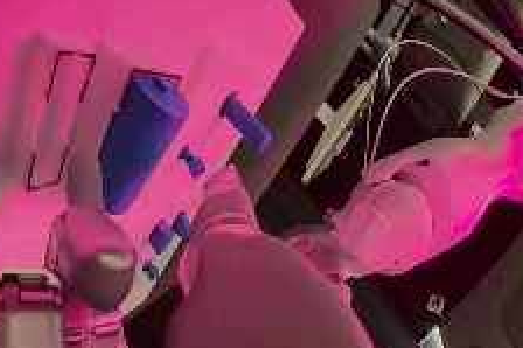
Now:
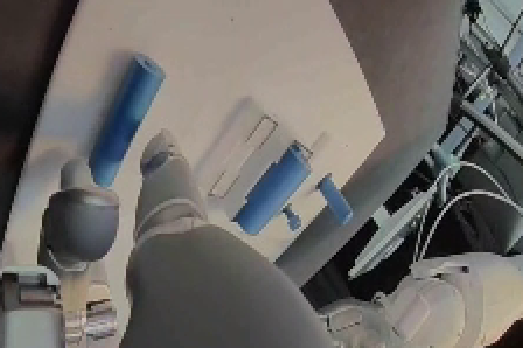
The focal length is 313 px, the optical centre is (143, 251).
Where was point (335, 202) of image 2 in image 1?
[248, 130]
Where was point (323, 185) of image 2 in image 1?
[228, 110]
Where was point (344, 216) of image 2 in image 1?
[260, 144]
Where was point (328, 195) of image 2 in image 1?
[238, 122]
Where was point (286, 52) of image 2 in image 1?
out of view
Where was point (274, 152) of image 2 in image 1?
[107, 102]
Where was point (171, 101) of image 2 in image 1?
out of view
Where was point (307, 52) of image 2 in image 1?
out of view
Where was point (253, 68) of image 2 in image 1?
out of view
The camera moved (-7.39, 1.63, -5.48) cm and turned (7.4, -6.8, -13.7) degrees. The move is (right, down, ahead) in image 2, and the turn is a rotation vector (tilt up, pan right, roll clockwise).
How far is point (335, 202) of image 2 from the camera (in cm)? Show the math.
Match in image 1: (248, 130)
Lens distortion: too large to triangulate
Depth by eye ≈ 27.2 cm
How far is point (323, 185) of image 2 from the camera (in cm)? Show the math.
Match in image 1: (228, 110)
Lens distortion: too large to triangulate
Depth by eye ≈ 28.3 cm
